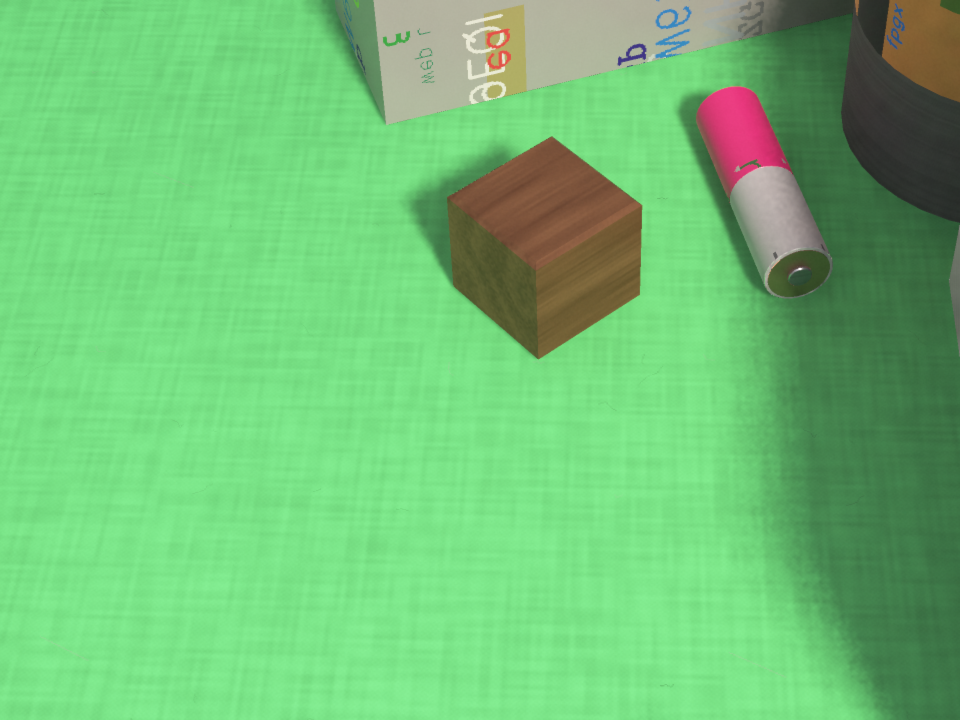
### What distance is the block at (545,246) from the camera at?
47.9cm

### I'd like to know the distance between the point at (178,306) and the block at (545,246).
10.4cm

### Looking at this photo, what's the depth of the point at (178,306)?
51.9cm

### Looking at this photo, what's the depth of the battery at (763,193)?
51.3cm

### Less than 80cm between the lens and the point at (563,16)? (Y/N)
Y

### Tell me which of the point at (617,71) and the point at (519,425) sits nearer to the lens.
the point at (519,425)

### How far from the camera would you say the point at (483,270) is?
49.9cm

